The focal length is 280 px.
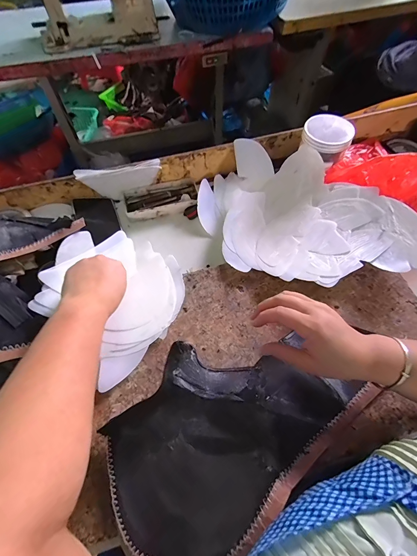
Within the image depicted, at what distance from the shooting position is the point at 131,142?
178.7cm

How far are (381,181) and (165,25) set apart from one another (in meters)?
1.218

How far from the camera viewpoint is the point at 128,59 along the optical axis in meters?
1.001

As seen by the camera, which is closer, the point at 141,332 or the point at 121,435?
the point at 121,435

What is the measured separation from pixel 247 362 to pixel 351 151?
485 millimetres

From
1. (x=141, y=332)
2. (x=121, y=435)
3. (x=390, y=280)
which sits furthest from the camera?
(x=390, y=280)

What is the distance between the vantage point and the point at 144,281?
451 millimetres

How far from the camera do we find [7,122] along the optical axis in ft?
4.579

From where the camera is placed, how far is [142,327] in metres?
0.408

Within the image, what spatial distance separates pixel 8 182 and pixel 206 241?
52.63 inches

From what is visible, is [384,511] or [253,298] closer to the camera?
[384,511]

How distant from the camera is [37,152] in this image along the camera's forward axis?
1454mm

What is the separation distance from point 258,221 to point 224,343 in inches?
9.17

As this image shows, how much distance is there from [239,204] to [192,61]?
1.393 m

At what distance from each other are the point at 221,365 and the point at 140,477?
6.11 inches

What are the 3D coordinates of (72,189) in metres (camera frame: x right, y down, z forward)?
(-0.261, -0.170, 0.541)

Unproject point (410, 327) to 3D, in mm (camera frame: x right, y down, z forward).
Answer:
(292, 71, 409)

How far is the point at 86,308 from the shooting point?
0.298 m

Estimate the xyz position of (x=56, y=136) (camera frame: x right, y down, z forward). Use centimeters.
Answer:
(-85.1, -79.4, 158.1)

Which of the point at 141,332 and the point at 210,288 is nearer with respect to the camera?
the point at 141,332

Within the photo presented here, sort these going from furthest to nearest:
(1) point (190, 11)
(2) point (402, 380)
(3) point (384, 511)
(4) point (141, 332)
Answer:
(1) point (190, 11) > (4) point (141, 332) > (2) point (402, 380) > (3) point (384, 511)

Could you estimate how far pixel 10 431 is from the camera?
0.196 meters

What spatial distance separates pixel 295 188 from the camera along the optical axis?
1.728ft
